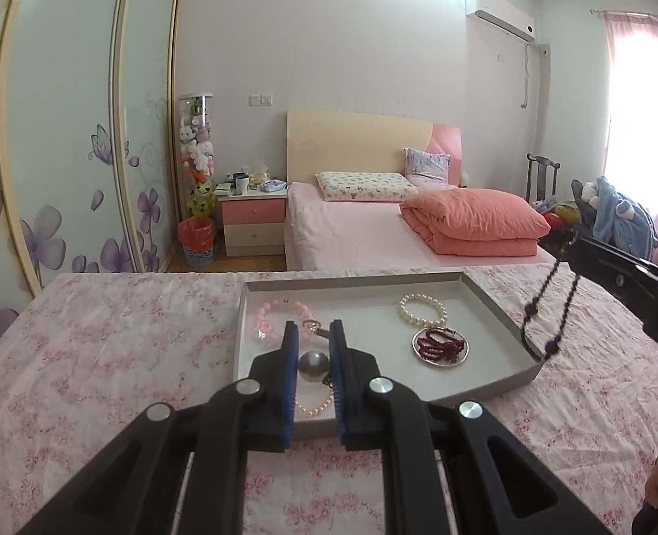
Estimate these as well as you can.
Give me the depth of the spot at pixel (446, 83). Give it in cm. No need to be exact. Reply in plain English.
Relative to the camera, the spot at pixel (446, 83) sits at a depth of 202 centimetres.
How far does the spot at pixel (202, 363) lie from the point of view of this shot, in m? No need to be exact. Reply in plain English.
From where the picture was taken, the spot at pixel (202, 363) is about 0.28 metres away.
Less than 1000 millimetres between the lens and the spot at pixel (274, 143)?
Nope.
